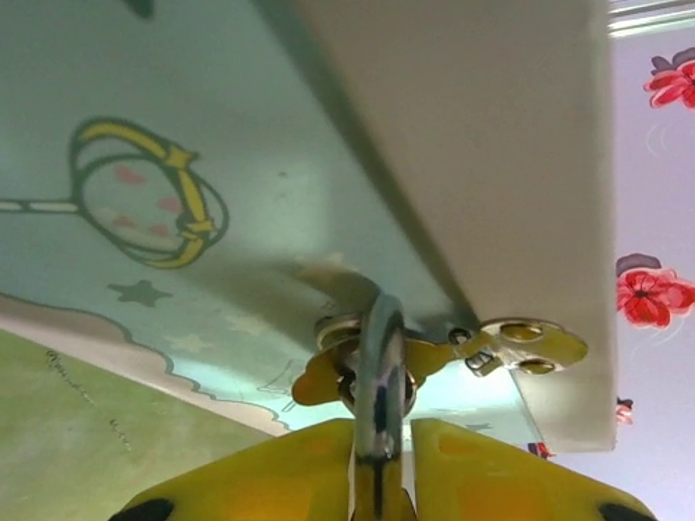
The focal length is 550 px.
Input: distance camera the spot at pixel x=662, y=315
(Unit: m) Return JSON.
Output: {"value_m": 0.607}
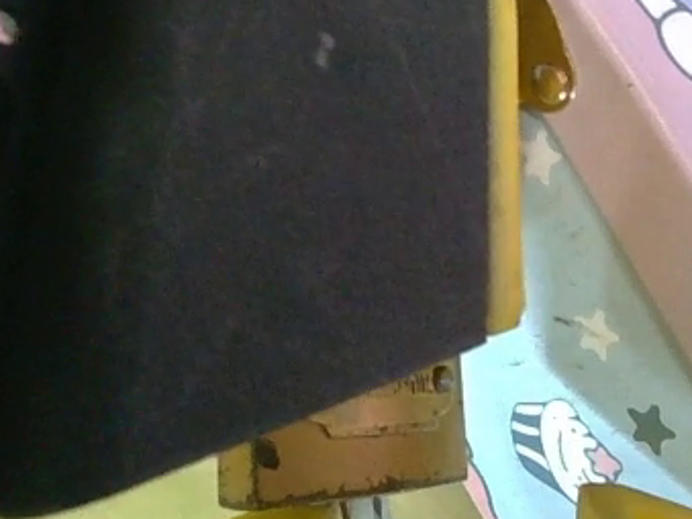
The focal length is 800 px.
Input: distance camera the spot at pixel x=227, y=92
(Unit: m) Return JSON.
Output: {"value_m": 0.050}
